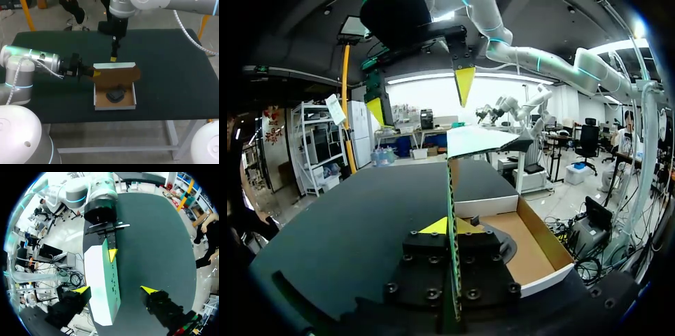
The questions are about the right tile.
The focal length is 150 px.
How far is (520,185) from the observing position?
153.9 cm

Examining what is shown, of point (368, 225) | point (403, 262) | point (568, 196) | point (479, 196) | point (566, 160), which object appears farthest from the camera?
point (566, 160)

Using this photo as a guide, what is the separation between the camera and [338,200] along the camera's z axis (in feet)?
1.210

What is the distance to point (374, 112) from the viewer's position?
13.3 cm

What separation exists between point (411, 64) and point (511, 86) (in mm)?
3404

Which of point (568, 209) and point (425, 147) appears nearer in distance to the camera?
point (568, 209)

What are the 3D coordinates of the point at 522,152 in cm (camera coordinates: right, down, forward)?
(71.8, -11.8, 139.8)

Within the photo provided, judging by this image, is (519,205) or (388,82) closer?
(519,205)

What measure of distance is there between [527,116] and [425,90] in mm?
3607

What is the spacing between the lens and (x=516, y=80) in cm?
426.4

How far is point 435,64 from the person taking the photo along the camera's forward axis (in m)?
3.794

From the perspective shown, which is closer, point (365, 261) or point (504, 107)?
point (365, 261)

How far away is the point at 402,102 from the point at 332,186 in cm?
343.6

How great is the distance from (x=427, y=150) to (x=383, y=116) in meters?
4.136

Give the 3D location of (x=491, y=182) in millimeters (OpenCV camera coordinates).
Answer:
(122, 56, 449)

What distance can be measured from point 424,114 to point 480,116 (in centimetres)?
256.7

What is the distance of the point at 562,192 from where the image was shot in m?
1.646

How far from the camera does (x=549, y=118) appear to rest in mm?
1426

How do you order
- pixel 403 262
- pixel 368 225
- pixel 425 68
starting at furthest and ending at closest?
pixel 425 68 → pixel 368 225 → pixel 403 262

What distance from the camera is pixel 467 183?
45.7 cm

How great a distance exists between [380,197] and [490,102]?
15.726ft

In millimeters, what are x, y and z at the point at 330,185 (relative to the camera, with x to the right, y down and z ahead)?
(-2306, 409, 2098)

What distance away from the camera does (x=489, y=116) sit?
209.0cm
